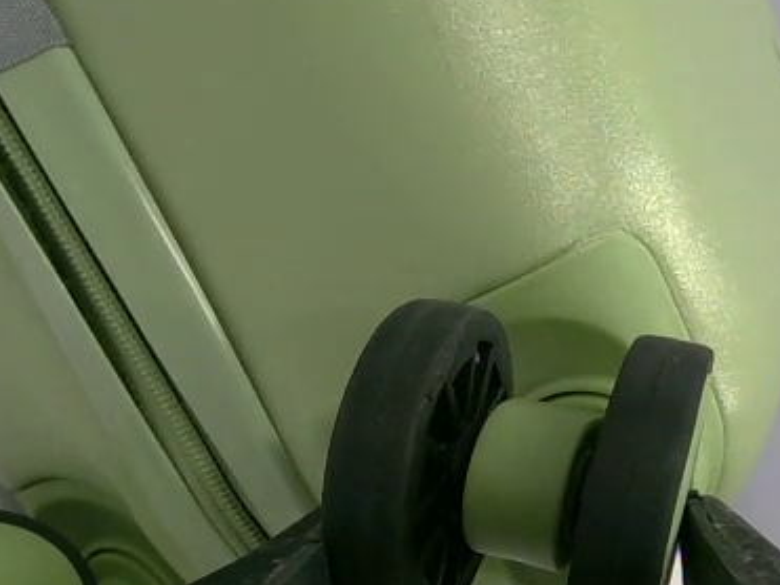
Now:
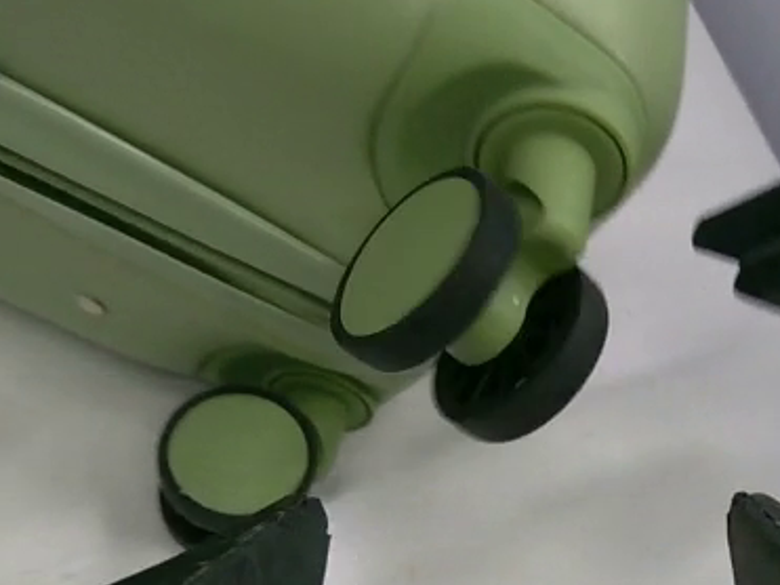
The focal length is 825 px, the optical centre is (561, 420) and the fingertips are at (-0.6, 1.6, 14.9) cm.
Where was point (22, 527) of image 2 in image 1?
out of view
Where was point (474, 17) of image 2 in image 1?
[607, 276]
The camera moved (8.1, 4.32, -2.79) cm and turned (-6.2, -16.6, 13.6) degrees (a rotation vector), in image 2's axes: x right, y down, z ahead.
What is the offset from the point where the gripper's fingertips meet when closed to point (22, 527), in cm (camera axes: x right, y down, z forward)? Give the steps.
In image 1: out of view, so can't triangulate
Depth by eye ≈ 27.7 cm
Right of the camera ≈ -18.3 cm
Down from the camera ≈ 3.6 cm
From the fingertips = (right, down, depth) − fingertips = (-18.3, 3.6, 27.7) − (-0.6, 1.6, 14.9) = (-17.7, 2.0, 12.8) cm
Between the fingers? no
